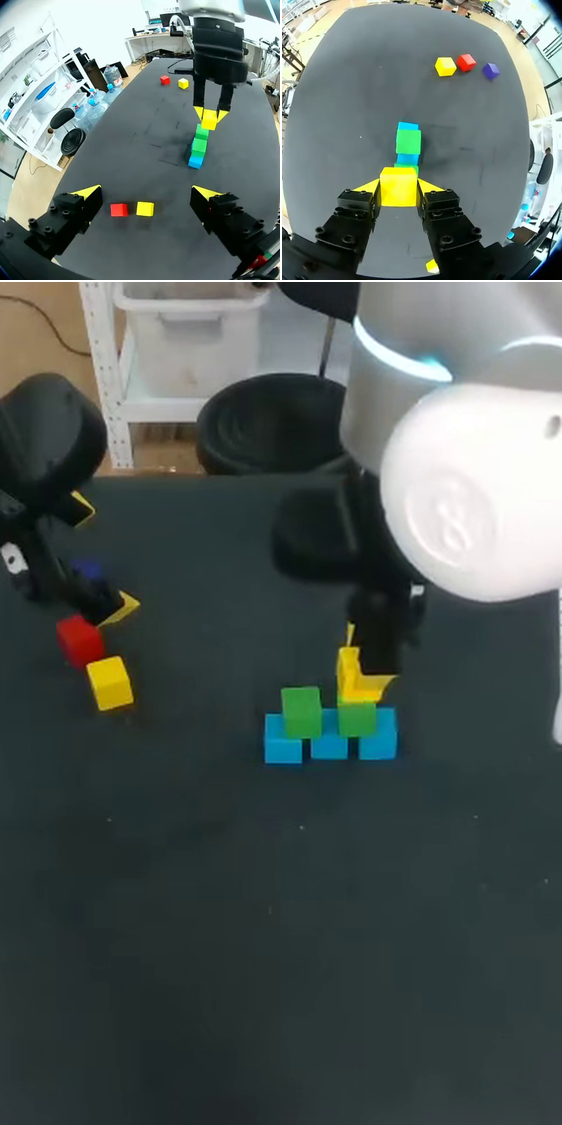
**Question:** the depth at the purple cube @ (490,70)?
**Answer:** The depth is 23.4 cm.

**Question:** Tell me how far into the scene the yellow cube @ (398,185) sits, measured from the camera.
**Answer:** About 9.7 cm.

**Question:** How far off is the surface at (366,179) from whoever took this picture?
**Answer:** Roughly 19.0 cm from the viewpoint.

